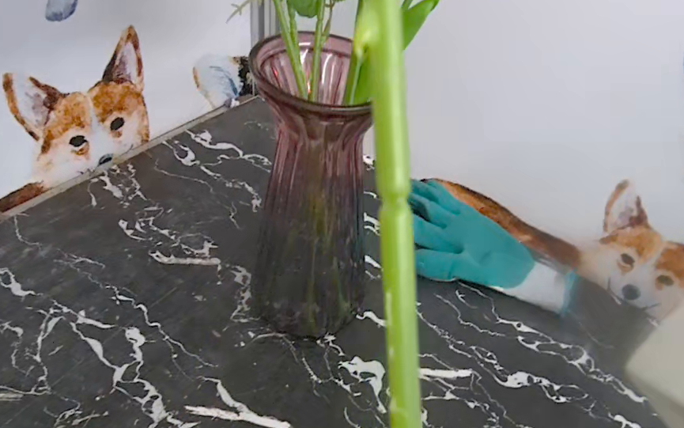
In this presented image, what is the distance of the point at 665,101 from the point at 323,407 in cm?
43.4

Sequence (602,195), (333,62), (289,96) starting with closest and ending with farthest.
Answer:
(289,96)
(333,62)
(602,195)

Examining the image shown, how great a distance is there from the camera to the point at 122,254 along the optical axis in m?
0.52

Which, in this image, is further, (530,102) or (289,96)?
(530,102)

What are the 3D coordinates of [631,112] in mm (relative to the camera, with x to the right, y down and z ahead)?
(303, -99, 538)

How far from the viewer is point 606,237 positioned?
60.0cm

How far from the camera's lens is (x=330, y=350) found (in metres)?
0.46

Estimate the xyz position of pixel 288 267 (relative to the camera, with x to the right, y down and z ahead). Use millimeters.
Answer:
(-42, 43, 443)

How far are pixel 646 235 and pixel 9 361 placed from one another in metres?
0.62

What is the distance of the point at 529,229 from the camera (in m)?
0.67

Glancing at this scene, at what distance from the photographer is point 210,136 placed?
2.238 feet

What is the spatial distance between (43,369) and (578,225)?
55.6 centimetres

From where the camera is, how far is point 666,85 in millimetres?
508

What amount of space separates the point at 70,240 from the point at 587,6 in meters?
0.54

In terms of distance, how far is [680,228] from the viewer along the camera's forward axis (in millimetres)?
541

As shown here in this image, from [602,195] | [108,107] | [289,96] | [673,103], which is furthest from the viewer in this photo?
[108,107]

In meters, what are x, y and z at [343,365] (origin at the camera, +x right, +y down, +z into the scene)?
(0.002, 0.124, 0.453)

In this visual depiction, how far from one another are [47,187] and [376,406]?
15.97 inches

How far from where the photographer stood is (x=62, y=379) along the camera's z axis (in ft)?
1.39

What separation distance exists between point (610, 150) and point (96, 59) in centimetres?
54.0

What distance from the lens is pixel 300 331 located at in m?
0.47

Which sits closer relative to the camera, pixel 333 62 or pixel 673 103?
pixel 333 62
